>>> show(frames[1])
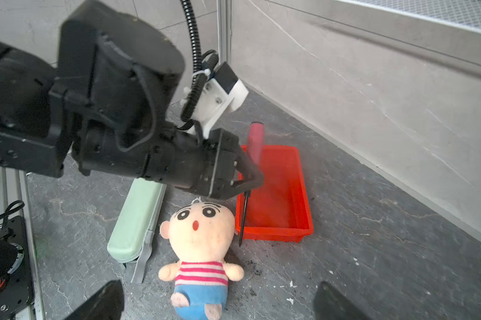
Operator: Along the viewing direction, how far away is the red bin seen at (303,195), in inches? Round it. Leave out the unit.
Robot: 15
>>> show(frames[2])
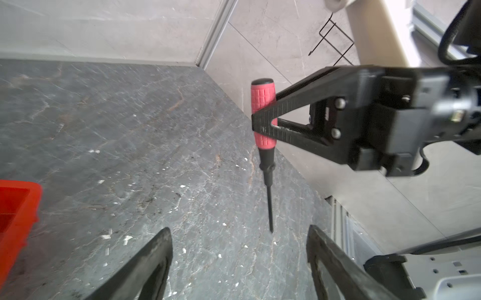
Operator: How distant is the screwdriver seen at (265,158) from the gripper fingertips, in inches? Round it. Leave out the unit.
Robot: 3
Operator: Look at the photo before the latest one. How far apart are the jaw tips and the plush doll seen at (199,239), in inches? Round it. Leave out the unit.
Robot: 9
